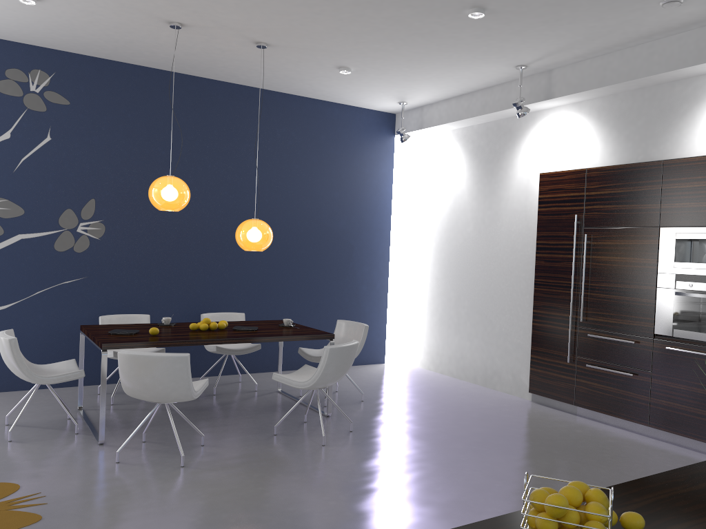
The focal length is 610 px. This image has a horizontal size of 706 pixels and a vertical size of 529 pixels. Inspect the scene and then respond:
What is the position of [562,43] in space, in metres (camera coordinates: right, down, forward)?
(1.88, -1.97, 5.46)

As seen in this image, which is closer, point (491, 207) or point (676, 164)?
point (676, 164)

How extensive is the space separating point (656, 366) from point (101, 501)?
461cm

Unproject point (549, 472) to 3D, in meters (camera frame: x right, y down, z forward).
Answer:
(1.44, 1.54, 4.50)

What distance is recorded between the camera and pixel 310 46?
5826mm

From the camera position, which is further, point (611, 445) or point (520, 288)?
point (520, 288)

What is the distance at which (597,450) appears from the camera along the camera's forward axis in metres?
5.09

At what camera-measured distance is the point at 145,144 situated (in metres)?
6.76

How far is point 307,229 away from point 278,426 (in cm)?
311

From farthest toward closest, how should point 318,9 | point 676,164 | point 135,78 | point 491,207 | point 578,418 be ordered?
point 491,207
point 135,78
point 578,418
point 676,164
point 318,9

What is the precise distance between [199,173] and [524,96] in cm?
373

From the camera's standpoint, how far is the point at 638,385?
560 cm

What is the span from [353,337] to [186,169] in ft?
8.91

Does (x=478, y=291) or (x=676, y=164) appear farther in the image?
(x=478, y=291)

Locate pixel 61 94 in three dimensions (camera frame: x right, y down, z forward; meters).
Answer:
(-3.00, -1.76, 6.30)

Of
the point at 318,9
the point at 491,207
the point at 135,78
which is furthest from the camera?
the point at 491,207

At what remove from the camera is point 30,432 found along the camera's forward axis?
4.90 m

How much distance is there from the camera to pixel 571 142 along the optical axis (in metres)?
6.36

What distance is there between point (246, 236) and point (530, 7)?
308 cm

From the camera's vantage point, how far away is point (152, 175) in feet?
22.4

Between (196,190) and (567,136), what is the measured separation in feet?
13.6

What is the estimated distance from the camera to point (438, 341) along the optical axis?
26.5ft

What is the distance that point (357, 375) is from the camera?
25.4ft
